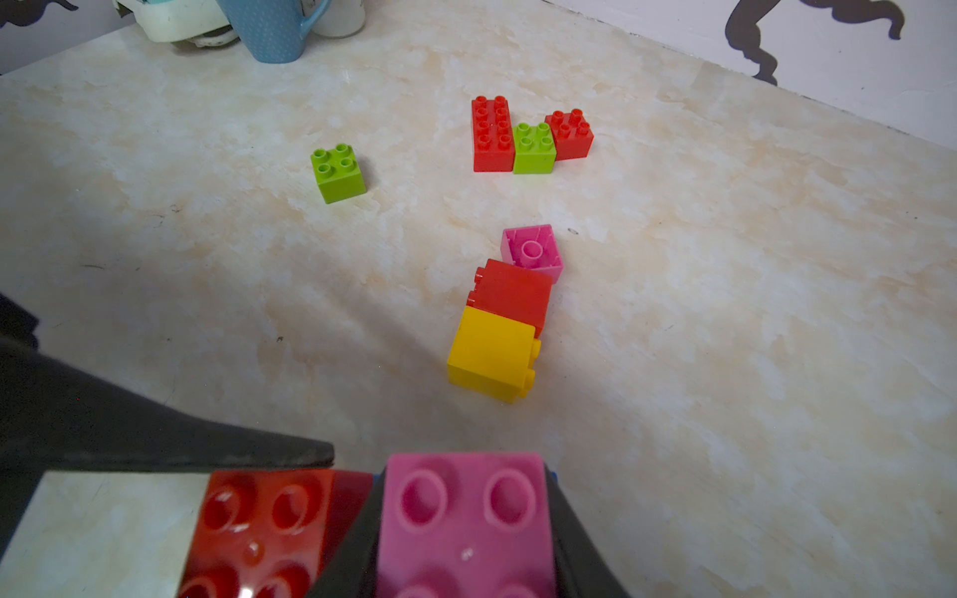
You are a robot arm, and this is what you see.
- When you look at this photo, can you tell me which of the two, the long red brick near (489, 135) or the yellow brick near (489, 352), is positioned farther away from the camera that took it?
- I'd go with the long red brick.
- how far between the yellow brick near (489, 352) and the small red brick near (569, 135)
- Around 190 millimetres, point to point.
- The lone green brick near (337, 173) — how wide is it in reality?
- I'd estimate 31 millimetres.
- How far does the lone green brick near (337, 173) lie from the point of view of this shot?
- About 244 millimetres from the camera.
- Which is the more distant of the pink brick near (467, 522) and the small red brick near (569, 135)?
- The small red brick sits farther back.
